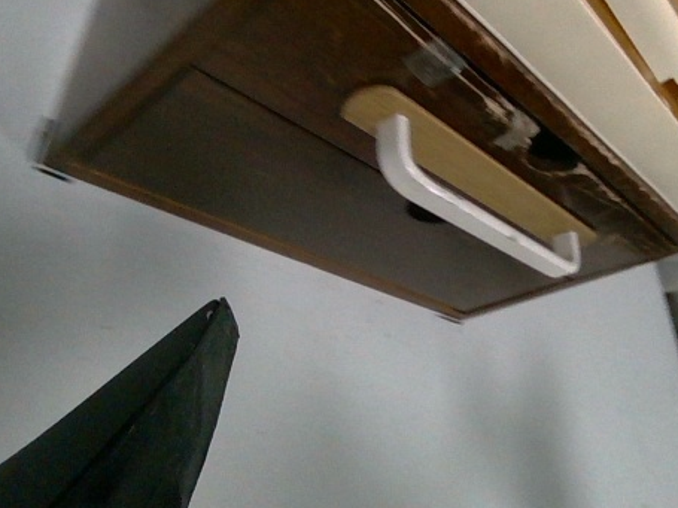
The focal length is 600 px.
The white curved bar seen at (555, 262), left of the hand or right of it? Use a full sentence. Aligning the TCP with the white curved bar seen at (555, 262) requires a shift to the right.
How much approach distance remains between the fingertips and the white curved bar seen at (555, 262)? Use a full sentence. In the gripper's forward direction, the gap from the tips to the white curved bar seen at (555, 262) measures 7.3 inches.
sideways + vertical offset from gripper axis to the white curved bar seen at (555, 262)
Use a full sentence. Aligning the claw with the white curved bar seen at (555, 262) in gripper coordinates takes 2.8 inches to the right and 5.3 inches down.
